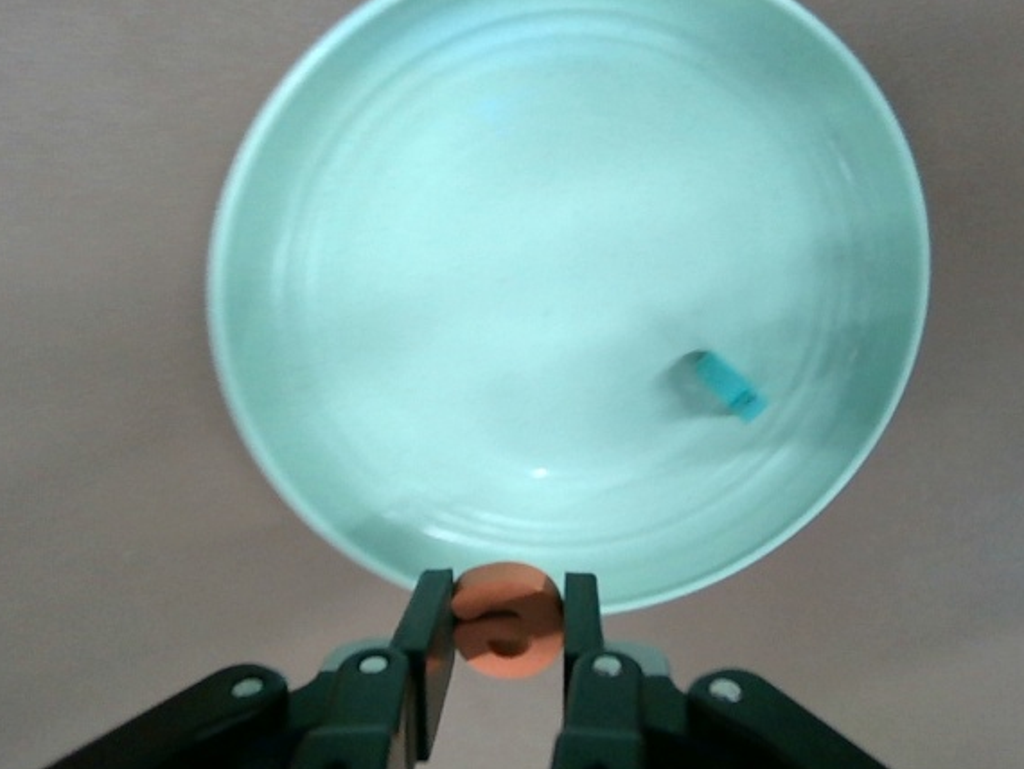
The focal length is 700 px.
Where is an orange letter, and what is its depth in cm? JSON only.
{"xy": [503, 620], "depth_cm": 14.4}
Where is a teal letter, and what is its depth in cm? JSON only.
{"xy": [724, 387], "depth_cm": 21.5}
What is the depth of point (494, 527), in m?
0.240
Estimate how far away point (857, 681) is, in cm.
29.9
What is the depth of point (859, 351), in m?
0.215
